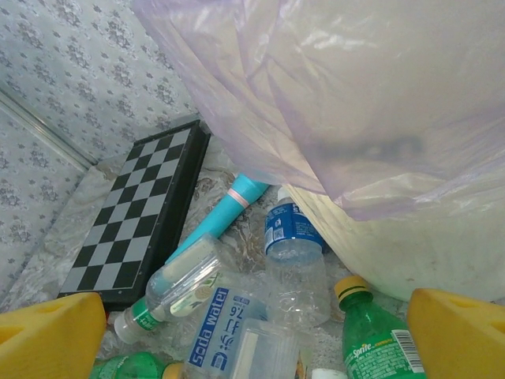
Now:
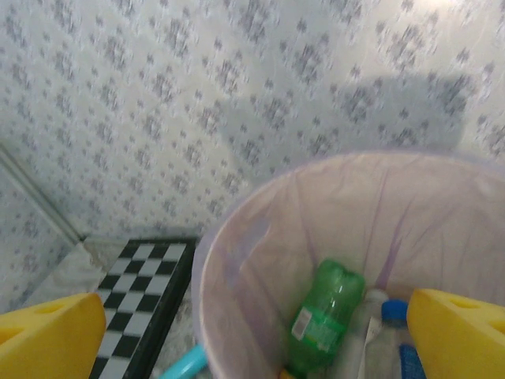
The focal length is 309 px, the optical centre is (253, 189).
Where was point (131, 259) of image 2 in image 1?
[138, 157]
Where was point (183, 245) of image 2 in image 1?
[188, 130]
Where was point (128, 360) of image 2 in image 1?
[149, 235]
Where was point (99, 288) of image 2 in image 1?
[112, 190]
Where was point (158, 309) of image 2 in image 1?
[172, 186]
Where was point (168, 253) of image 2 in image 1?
[174, 141]
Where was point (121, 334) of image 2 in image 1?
[139, 217]
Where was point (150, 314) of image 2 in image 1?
[164, 193]
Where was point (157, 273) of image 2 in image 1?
[165, 160]
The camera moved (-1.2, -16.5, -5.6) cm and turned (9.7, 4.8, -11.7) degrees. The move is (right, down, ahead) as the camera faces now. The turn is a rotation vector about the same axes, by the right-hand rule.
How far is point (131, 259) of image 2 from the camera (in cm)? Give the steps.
Match in image 1: (138, 157)
Lens distortion: small
With the camera's turn undone = (138, 157) rotated by (-9.7, -4.8, 11.7) degrees = (113, 183)
Shift in y = 183 − 259 = -76 px
Pixels from centre = 183 − 189 = -6 px
Depth = (focal length × move down − pixels from centre × move ahead) ÷ shift = (309 × (-16.5) − (-6) × (-5.6)) ÷ (-76) = (-5098.5 − 33.6) ÷ (-76) = -5132.1 ÷ (-76) = 67.5 cm
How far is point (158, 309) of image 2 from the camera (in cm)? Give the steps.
Match in image 1: (172, 186)
Lens distortion: small
With the camera's turn undone = (172, 186) rotated by (-9.7, -4.8, 11.7) degrees = (140, 219)
Shift in y = 219 − 309 = -90 px
Pixels from centre = 219 − 189 = 30 px
Depth = (focal length × move down − pixels from centre × move ahead) ÷ shift = (309 × (-16.5) − 30 × (-5.6)) ÷ (-90) = (-5098.5 − (-168)) ÷ (-90) = -4930.5 ÷ (-90) = 54.8 cm
